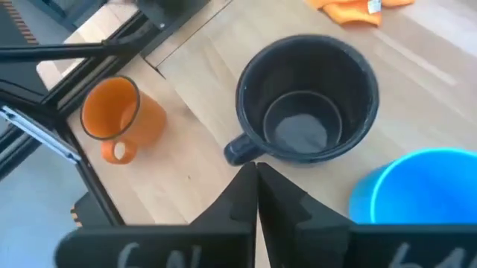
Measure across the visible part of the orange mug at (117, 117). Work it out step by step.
True span ~ 13.3 cm
Endpoints: (91, 91), (146, 146)
Span in the image = sqrt((146 - 91)**2 + (146 - 91)**2) = 78 px
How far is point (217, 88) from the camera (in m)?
0.299
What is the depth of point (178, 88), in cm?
31.3
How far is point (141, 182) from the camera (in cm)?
45.1
